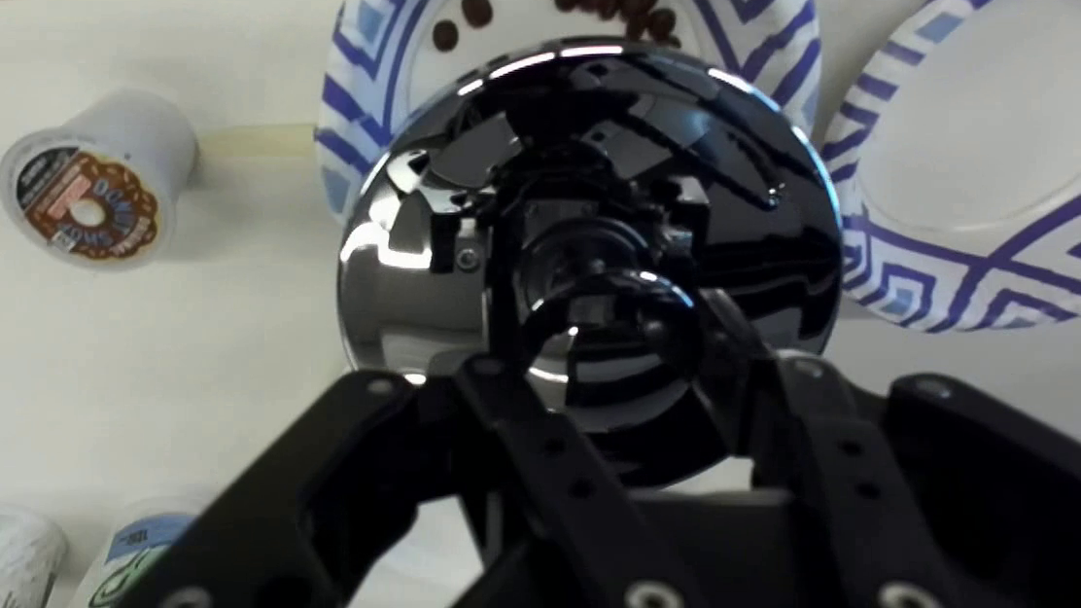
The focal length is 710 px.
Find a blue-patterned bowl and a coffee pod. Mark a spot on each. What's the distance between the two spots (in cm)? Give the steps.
Blue-patterned bowl: at (369, 53), depth ≈ 19.1 cm
Coffee pod: at (98, 200), depth ≈ 20.9 cm
Difference in the image plane ≈ 9.0 cm
Depth difference = 20.9 - 19.1 = 1.8 cm
Total distance = sqrt(difference in the image plane^2 + depth difference^2) = sqrt(9.0^2 + 1.8^2) = 9.2 cm
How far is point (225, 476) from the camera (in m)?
0.357
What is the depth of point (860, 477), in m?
0.091
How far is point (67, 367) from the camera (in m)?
0.313
